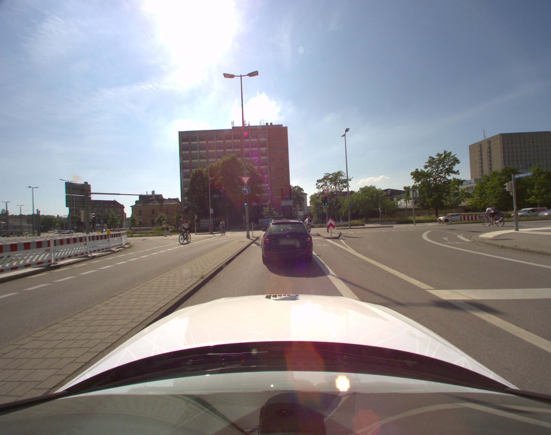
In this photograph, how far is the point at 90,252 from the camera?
10.4m

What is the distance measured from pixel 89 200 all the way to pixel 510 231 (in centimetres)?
3484

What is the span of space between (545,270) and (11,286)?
15.1 m

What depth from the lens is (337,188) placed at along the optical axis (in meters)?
67.4

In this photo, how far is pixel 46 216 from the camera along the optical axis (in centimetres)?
5592

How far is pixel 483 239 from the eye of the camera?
1065cm

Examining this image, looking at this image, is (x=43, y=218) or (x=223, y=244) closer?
(x=223, y=244)

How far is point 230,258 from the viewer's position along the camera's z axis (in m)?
7.47

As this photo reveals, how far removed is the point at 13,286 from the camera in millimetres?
5758

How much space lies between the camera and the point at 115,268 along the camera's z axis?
23.9 ft

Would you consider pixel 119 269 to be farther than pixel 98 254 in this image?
No

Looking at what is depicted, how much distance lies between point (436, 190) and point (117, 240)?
53317 millimetres

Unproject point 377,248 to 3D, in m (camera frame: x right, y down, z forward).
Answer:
(4.55, 1.49, 9.53)

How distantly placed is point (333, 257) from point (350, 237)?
25.2ft

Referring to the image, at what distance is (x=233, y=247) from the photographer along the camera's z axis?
1027 cm

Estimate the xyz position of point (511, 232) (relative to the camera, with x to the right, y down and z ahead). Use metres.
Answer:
(13.76, 0.97, 12.21)

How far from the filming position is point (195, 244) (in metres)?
14.1

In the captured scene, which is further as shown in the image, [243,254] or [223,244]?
[223,244]

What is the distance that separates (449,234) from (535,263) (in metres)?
8.35

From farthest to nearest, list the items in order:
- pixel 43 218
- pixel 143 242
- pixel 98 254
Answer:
1. pixel 43 218
2. pixel 143 242
3. pixel 98 254

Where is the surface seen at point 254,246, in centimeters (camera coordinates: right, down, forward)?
(-138, 163, 1131)

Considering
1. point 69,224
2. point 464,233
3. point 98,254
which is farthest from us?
point 69,224

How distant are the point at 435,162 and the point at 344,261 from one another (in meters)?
56.6
